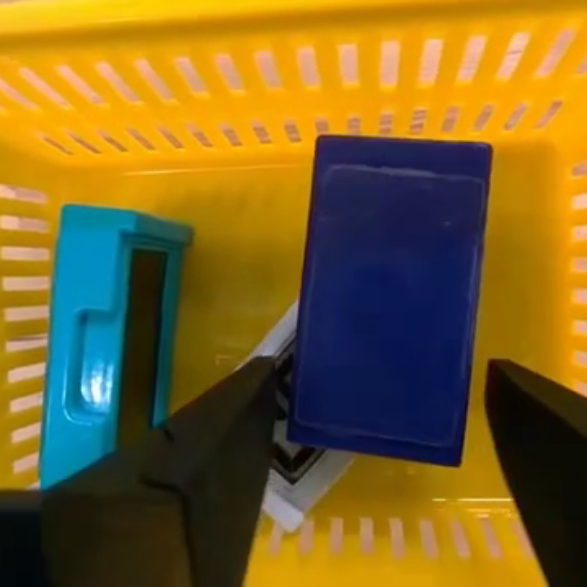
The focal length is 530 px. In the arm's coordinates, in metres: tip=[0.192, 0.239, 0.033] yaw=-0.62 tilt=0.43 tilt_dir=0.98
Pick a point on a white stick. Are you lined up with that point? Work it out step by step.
White stick: at (294, 465)
Going straight down, the gripper lands at: (380, 390)
Gap right in the picture ~ -0.019 m
Gap up in the picture ~ -0.018 m
Picture right, in the arm's axes = (cos(yaw), sin(yaw)) = (cos(-0.62), sin(-0.62)) = (0.814, -0.581)
Picture up, in the arm's axes = (-sin(yaw), cos(yaw)) = (0.581, 0.814)
Move = gap right * picture right + gap up * picture up = -0.019 * (0.814, -0.581) + (-0.018) * (0.581, 0.814) = (-0.026, -0.004) m
New position = tip + move = (0.192, 0.239) + (-0.026, -0.004) = (0.166, 0.235) m
Distance to move = sqrt((-0.026)**2 + (-0.004)**2) = 0.026 m
Lined up (within 0.02 m)? 0.026 >= 0.02, so no
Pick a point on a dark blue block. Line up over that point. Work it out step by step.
Dark blue block: at (388, 294)
Going straight down, the gripper lands at: (380, 390)
Gap right in the picture ~ 0.000 m
Gap up in the picture ~ 0.019 m
Picture right, in the arm's axes = (cos(yaw), sin(yaw)) = (cos(-0.62), sin(-0.62)) = (0.814, -0.581)
Picture up, in the arm's axes = (-sin(yaw), cos(yaw)) = (0.581, 0.814)
Move = gap right * picture right + gap up * picture up = 0.000 * (0.814, -0.581) + 0.019 * (0.581, 0.814) = (0.011, 0.015) m
New position = tip + move = (0.192, 0.239) + (0.011, 0.015) = (0.203, 0.254) m
Distance to move = sqrt(0.011**2 + 0.015**2) = 0.019 m
Lined up before moving (within 0.02 m)? 0.019 < 0.02, so yes
